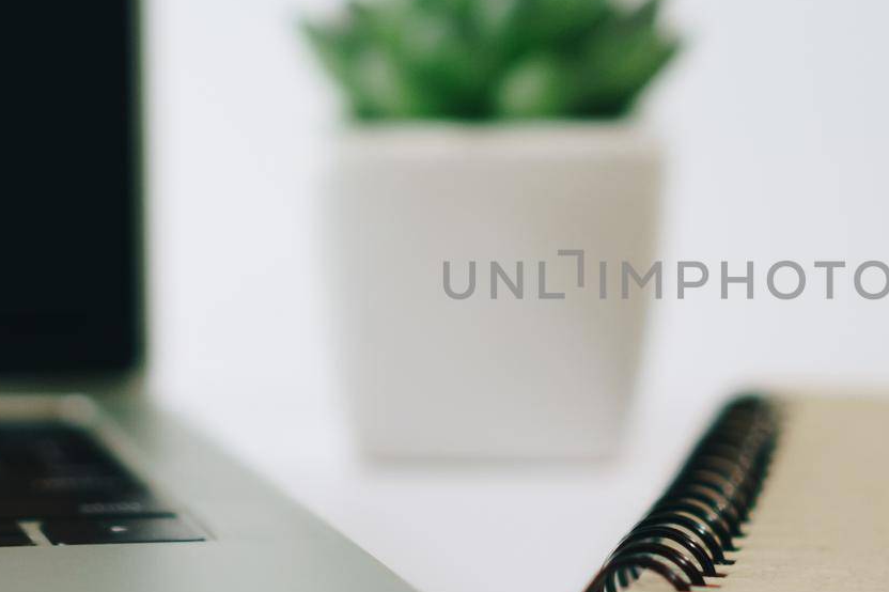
(1) would the white square pot be more than 4 inches across
(Y/N)
Solution: N.
